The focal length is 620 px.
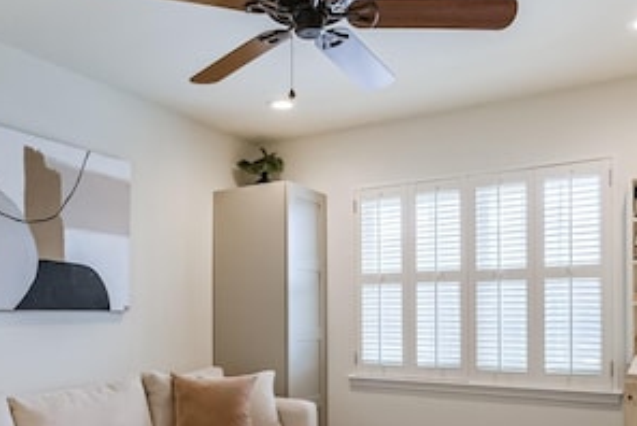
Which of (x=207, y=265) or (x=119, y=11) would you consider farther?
(x=207, y=265)

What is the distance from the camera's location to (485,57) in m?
3.58

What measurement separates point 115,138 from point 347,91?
1.48 m

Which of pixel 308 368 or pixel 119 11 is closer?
pixel 119 11

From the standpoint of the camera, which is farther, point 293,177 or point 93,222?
point 293,177

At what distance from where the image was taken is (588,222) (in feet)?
12.8

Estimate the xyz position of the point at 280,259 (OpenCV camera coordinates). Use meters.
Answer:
(-0.27, 0.34, 4.32)

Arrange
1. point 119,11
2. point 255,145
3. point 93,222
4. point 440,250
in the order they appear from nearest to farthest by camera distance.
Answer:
point 119,11 < point 93,222 < point 440,250 < point 255,145

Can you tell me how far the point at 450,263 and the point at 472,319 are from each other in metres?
0.41

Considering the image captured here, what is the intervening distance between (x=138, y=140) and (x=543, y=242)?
8.74ft

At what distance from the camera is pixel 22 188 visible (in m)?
3.21

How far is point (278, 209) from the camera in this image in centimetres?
441

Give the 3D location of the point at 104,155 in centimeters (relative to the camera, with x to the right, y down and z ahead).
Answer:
(-129, -33, 375)

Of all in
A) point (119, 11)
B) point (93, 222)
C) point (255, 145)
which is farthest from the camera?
point (255, 145)

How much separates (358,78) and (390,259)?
1.88 metres

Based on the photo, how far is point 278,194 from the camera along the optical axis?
4.43m

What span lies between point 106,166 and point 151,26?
3.26 feet

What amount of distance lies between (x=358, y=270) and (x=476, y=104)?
4.56 ft

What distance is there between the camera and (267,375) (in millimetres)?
3733

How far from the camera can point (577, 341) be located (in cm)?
384

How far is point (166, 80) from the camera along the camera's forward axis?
384 centimetres

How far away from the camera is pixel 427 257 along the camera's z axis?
439 cm

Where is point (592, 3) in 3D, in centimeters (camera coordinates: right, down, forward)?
(121, -91, 302)
